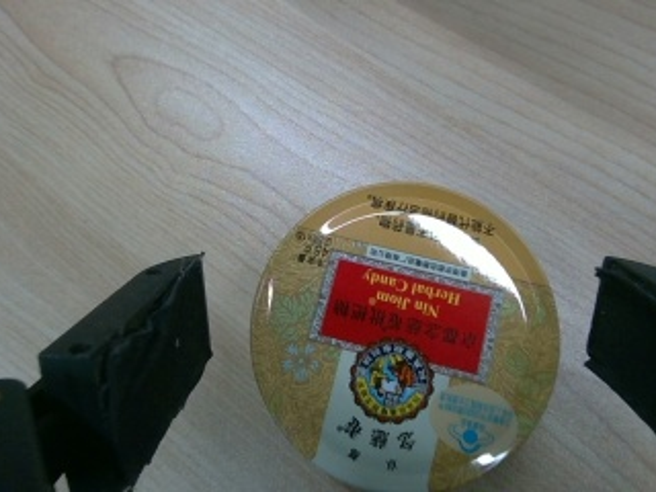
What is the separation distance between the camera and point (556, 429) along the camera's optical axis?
11.6cm

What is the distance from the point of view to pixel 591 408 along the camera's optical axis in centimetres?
11.6

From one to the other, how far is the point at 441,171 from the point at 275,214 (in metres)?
0.051

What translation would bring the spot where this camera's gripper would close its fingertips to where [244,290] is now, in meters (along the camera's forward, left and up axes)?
(0.020, 0.040, -0.006)

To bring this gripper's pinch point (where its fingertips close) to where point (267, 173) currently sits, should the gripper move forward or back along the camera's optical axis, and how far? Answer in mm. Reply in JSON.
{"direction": "forward", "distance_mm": 26}

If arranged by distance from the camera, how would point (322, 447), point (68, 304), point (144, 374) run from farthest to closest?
point (68, 304) → point (322, 447) → point (144, 374)

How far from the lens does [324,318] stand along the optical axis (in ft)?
0.317

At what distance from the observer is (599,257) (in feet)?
0.403

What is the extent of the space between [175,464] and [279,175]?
8.7cm

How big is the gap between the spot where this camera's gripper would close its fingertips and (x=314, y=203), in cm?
3.6

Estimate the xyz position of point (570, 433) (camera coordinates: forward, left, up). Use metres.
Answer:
(0.115, -0.065, -0.051)

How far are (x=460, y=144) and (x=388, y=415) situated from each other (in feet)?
0.272

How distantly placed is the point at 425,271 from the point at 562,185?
0.063 meters

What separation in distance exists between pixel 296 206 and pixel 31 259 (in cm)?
8.2

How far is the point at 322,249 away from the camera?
3.91 inches

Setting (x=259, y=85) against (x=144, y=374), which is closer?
(x=144, y=374)

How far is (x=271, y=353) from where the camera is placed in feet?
0.323

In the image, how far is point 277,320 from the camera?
0.099 m

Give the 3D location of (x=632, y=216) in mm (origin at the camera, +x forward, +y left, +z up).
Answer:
(124, -89, 9)

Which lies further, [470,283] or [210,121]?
[210,121]

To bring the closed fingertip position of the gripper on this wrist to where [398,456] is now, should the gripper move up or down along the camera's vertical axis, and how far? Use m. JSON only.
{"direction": "down", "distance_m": 0.036}

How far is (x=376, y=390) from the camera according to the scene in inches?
3.63

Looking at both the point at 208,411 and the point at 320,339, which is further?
the point at 208,411

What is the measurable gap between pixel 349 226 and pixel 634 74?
0.108 meters

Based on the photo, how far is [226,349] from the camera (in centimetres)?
12.9

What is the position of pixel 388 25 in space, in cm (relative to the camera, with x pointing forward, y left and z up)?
(14.3, -2.0, 7.2)

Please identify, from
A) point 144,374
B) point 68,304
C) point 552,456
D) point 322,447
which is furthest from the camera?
point 68,304
